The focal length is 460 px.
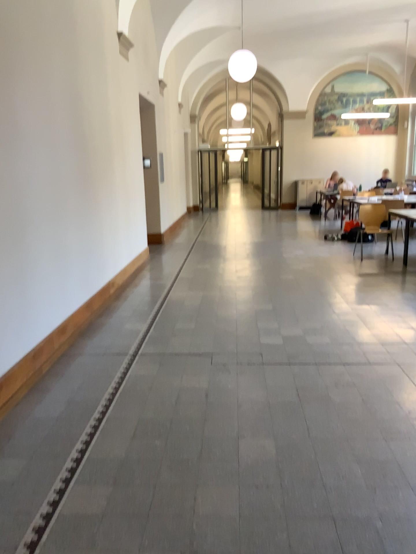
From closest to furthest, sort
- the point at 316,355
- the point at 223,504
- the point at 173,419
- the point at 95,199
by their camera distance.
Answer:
the point at 223,504 < the point at 173,419 < the point at 316,355 < the point at 95,199

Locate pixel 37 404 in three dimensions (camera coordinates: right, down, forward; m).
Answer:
(-1.12, 0.88, 3.04)

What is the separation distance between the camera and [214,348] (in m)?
3.92

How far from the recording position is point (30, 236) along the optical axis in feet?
11.0

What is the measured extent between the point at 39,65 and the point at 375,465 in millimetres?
3566

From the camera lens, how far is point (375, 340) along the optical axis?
4.00 meters

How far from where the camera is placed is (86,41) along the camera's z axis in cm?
473

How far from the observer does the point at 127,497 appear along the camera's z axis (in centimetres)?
214

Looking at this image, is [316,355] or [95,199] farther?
[95,199]

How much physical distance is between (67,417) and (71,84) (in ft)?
9.99

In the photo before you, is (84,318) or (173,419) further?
(84,318)

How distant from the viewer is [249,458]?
2.41m

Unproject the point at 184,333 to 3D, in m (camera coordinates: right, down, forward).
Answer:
(-0.21, 0.58, 4.30)

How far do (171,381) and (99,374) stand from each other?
1.83ft

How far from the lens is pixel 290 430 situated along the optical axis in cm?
265

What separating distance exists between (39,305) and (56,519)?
1.80m

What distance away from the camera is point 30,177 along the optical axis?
3369mm

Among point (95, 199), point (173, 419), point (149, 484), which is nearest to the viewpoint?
point (149, 484)

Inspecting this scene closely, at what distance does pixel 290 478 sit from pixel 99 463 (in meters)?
0.97

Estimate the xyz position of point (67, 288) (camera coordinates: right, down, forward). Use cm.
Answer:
(-124, 15, 410)

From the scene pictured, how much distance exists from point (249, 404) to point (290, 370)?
24.1 inches

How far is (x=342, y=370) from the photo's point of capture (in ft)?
11.2

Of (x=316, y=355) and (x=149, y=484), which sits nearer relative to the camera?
(x=149, y=484)
